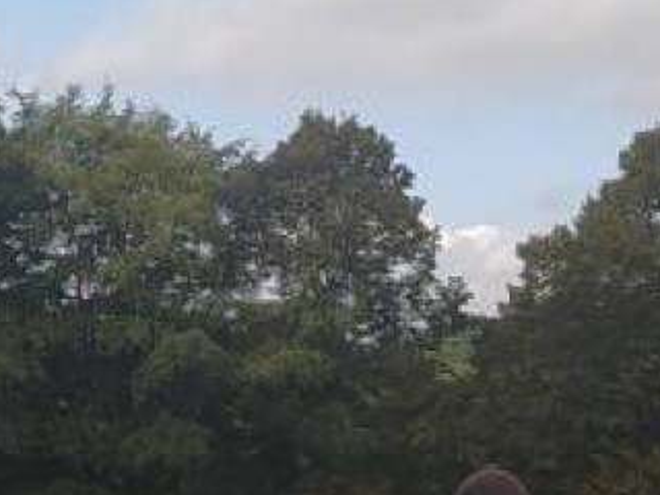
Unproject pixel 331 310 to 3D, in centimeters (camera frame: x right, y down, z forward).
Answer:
(5, 112, 4725)

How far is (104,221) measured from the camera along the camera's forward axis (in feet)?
149

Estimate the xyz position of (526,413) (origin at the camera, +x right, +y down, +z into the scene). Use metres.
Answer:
(3.68, 3.11, 49.00)

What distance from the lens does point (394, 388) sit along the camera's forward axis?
158 feet

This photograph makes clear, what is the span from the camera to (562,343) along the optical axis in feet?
165

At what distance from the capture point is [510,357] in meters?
50.2

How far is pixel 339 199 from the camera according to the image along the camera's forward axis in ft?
162

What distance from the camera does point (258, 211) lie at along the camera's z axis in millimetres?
48674

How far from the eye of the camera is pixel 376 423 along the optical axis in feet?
154

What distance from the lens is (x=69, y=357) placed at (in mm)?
44776

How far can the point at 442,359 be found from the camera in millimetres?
51030
